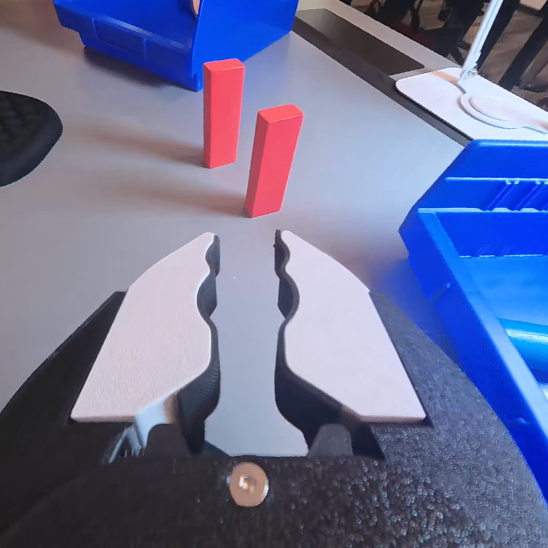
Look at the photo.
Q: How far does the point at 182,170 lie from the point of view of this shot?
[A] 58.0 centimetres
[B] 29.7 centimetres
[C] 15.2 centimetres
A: [B] 29.7 centimetres
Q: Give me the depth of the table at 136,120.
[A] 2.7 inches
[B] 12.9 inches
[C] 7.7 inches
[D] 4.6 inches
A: [B] 12.9 inches
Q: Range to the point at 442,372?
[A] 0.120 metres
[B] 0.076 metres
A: [B] 0.076 metres
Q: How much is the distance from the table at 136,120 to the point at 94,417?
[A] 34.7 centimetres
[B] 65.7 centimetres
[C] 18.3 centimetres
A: [A] 34.7 centimetres
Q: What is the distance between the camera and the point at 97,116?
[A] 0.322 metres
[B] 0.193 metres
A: [A] 0.322 metres
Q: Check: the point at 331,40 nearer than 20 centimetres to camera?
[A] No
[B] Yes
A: [A] No
